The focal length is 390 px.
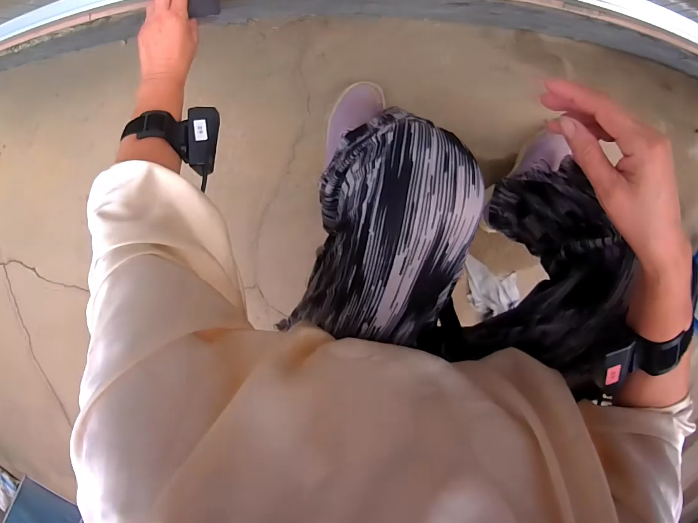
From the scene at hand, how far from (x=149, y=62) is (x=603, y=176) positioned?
1.483ft

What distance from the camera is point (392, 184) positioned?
0.266m

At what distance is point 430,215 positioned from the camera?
0.850 ft

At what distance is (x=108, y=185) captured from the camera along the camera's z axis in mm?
290

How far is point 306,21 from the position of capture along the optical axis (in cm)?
59.6

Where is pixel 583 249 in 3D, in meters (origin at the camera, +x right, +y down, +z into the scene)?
(0.259, -0.006, 0.373)

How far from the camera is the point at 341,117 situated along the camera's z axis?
2.075 ft

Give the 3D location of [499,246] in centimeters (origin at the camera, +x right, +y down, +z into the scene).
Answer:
(30.4, -2.4, 74.5)

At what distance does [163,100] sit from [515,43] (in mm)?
599

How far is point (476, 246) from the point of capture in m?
0.757

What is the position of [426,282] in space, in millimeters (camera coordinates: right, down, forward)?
(60, 17, 301)

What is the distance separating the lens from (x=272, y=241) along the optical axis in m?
0.787

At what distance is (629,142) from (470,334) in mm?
333

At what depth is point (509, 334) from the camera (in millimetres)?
426

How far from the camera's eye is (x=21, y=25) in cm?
37.5

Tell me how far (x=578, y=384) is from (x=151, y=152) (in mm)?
487
